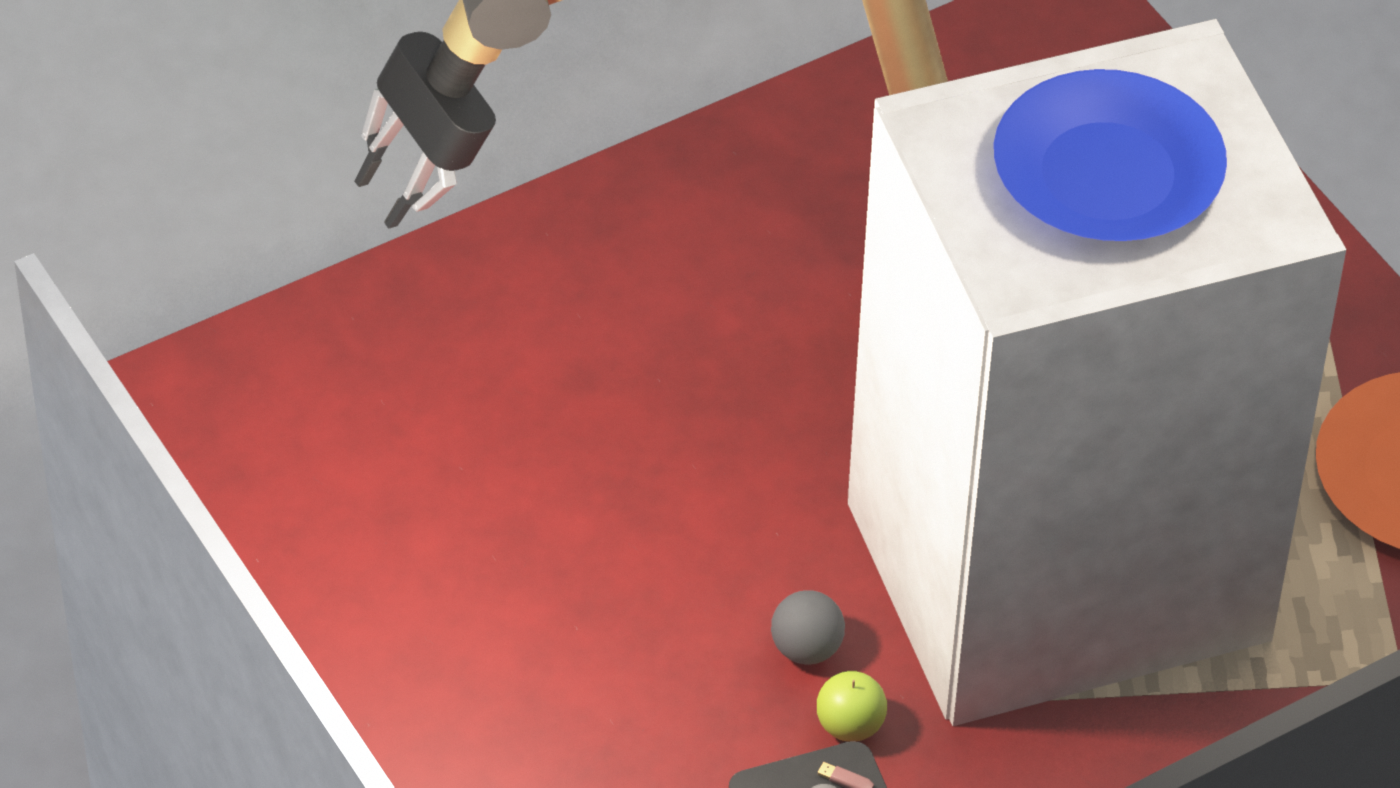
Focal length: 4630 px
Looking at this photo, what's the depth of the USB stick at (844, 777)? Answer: 3.99 m
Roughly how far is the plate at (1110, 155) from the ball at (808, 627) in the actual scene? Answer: 0.55 m
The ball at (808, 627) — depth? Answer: 4.14 m
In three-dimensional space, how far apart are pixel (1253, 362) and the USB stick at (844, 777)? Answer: 0.51 m
